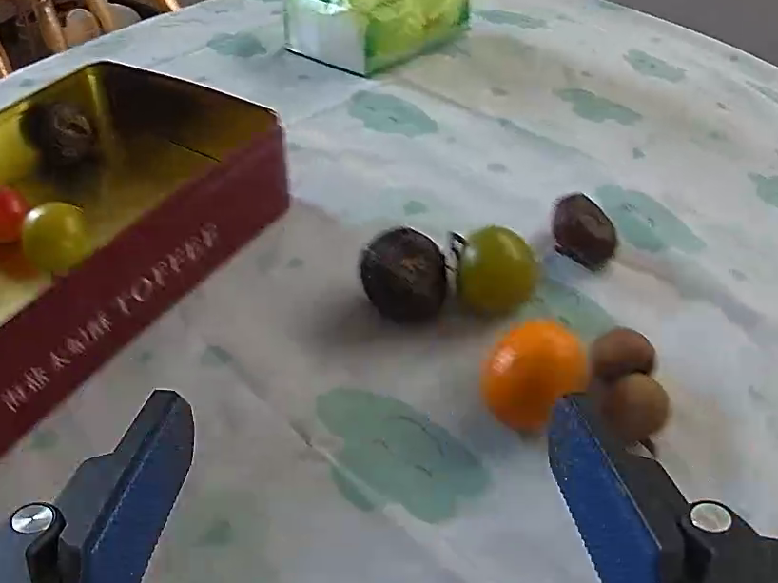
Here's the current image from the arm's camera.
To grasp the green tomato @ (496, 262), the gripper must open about 3.3 centimetres.
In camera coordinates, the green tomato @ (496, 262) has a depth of 23.2 centimetres.
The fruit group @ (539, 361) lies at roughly 19.0 centimetres from the camera.
